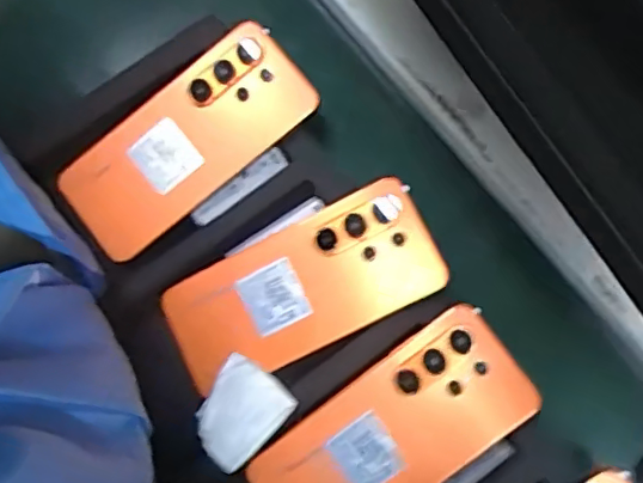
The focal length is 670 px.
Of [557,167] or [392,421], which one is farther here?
[392,421]

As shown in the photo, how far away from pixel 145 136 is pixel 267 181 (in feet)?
0.28

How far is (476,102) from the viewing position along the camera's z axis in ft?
1.45

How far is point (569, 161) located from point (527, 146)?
3.5 cm

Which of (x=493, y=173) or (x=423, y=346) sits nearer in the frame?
(x=423, y=346)

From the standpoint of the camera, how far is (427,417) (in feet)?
1.32

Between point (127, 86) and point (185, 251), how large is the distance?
0.396 feet

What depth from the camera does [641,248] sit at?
0.26 meters

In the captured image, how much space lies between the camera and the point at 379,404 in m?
0.41

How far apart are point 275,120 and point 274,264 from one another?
95 mm

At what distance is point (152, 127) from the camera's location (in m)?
0.44

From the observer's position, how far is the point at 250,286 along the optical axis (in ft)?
1.39

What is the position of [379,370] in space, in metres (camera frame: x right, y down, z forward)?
(0.035, 0.078, 0.407)

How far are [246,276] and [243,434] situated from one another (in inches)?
3.79

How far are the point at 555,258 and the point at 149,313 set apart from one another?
26.7cm

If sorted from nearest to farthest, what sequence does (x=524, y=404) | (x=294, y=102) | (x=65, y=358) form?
(x=65, y=358), (x=524, y=404), (x=294, y=102)

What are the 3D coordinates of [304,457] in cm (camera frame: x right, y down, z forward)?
(-1.1, 13.2, 40.9)

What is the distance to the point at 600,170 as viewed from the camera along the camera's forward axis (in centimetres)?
25.5

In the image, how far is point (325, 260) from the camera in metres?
0.42

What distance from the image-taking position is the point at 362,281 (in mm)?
417

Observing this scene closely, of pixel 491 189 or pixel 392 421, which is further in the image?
pixel 491 189

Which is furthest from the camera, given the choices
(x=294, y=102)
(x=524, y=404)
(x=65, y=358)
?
(x=294, y=102)

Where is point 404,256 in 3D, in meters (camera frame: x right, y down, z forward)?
(0.051, 0.009, 0.413)
